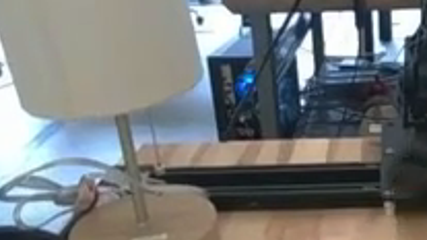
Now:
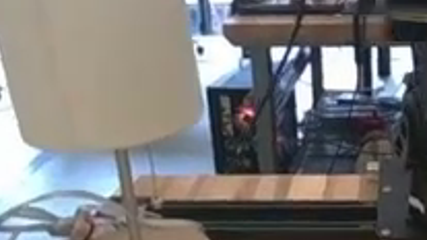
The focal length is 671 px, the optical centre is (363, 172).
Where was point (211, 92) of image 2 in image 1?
[211, 61]
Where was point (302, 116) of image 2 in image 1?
[304, 84]
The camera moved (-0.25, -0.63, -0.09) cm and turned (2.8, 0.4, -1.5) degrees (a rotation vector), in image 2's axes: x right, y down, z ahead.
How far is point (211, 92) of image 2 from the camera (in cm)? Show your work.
In image 1: (211, 61)
Lens distortion: small
Corrected for the turn = (211, 61) rotated by (-2.8, -0.4, 1.5) degrees = (210, 90)
Disparity in y = 90 − 92 = -2 px, too small to triangulate
Estimated depth ≈ 263.6 cm
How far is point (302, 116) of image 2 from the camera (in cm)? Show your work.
In image 1: (304, 84)
Lens distortion: small
Corrected for the turn = (304, 84) rotated by (-2.8, -0.4, 1.5) degrees = (301, 116)
Disparity in x = 301 − 302 = -1 px, too small to triangulate
Estimated depth ≈ 301.3 cm
